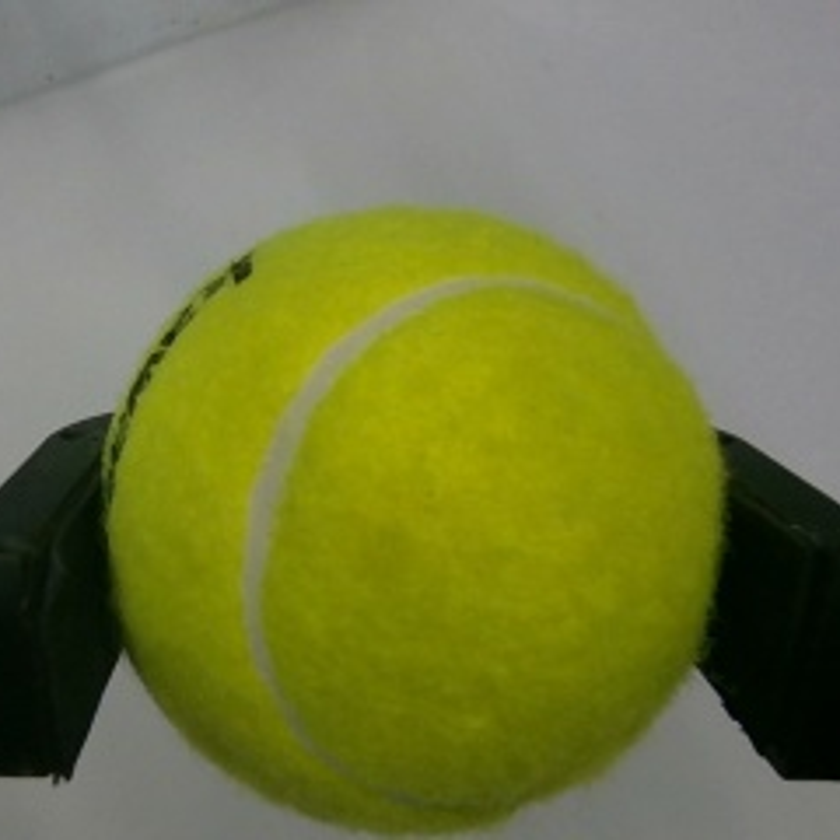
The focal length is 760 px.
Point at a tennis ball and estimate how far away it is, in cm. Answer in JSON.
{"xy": [414, 463], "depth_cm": 6.0}
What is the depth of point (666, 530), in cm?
6.6
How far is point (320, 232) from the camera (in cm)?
7.4
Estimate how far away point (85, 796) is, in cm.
18.1
